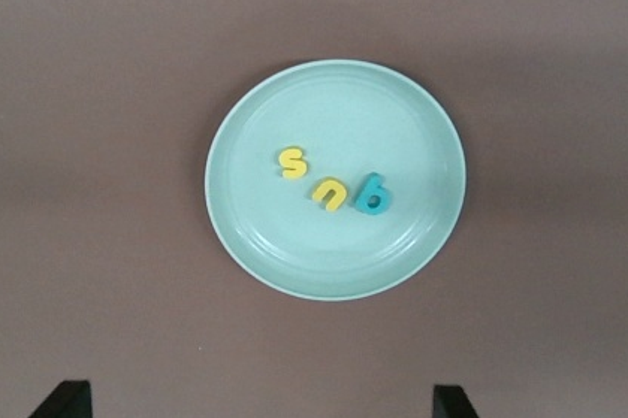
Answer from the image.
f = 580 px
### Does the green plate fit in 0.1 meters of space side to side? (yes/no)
no

